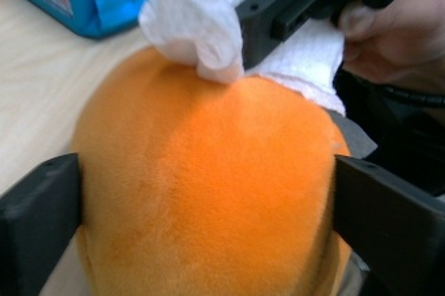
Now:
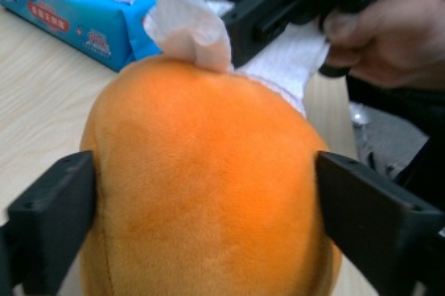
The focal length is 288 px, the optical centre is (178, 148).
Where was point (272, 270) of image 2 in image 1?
[248, 270]
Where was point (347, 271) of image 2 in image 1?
hidden
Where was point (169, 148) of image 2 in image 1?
moved
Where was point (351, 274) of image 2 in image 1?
hidden
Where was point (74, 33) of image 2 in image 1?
out of view
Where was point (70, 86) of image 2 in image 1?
[20, 43]
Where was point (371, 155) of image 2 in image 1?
hidden
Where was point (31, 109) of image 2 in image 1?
out of view
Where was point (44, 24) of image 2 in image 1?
out of view
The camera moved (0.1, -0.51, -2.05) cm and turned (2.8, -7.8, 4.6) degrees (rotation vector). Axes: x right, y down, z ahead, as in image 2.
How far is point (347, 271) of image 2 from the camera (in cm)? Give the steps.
Same point in image 1: hidden, so can't triangulate
Depth ≈ 18.4 cm
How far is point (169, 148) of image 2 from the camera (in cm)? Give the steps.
Same point in image 1: it moved, so can't triangulate
Depth ≈ 8.0 cm
